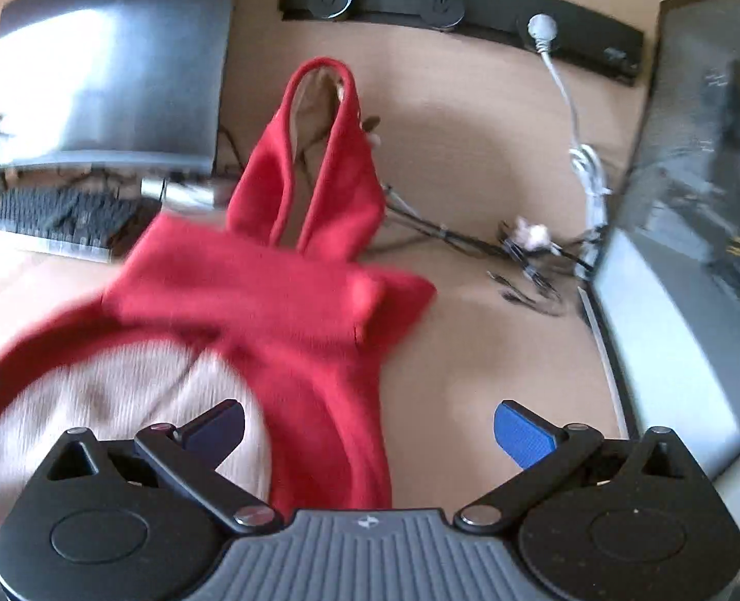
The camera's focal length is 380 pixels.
the surface at (401, 23) → the wall socket strip at (467, 6) length: 0.088 m
further back: the wall socket strip at (467, 6) or the surface at (161, 264): the wall socket strip at (467, 6)
distance the surface at (128, 338) to the surface at (161, 264): 0.073 m
the surface at (475, 401) depth from viewpoint: 0.285 m
the surface at (401, 23) depth: 0.397 m
depth of the surface at (128, 338): 0.280 m
depth to the surface at (637, 295): 0.269 m
